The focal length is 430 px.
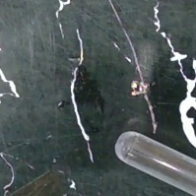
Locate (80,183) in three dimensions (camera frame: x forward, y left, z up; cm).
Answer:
(18.2, 0.7, -3.6)

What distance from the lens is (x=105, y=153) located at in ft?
0.568

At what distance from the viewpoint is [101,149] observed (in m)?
0.173

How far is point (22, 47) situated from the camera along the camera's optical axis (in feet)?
0.540

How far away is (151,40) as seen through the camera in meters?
0.150

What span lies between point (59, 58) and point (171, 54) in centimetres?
4.2

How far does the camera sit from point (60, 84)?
16.6 cm

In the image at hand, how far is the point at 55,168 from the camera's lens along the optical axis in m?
0.183

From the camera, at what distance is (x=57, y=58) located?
0.163 m

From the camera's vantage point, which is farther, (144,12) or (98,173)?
(98,173)

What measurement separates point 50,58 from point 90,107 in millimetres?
23

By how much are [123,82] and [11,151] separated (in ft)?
0.194

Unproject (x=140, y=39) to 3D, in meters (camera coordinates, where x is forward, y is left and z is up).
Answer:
(0.151, -0.015, 0.020)

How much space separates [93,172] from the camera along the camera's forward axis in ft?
0.585
